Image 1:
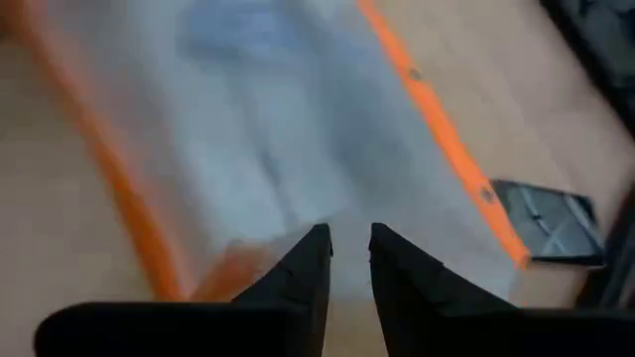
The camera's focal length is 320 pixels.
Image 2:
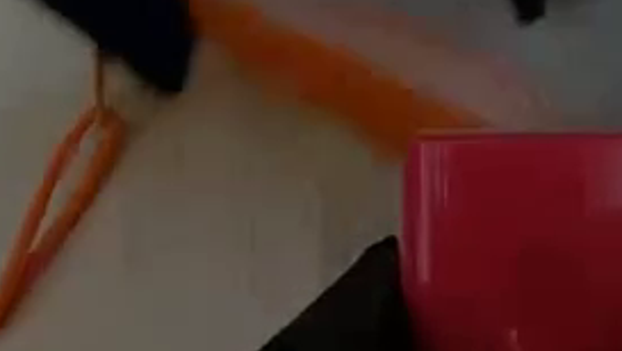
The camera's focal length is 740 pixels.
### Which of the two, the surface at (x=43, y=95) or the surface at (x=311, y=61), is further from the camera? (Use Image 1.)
The surface at (x=311, y=61) is further.

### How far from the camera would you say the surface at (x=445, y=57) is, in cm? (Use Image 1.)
The camera is 31.2 cm from the surface at (x=445, y=57).

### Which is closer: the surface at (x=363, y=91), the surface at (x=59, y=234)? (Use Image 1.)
It's the surface at (x=59, y=234).

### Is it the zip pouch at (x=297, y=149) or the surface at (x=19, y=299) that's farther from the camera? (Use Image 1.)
The zip pouch at (x=297, y=149) is further away.

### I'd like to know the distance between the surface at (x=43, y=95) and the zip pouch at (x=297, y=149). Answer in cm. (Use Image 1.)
Roughly 14.9 cm.

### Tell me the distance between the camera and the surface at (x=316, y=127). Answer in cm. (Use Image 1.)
Close to 23.1 cm.

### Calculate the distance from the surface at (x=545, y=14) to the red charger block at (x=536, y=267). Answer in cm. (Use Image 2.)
Approximately 5.8 cm.

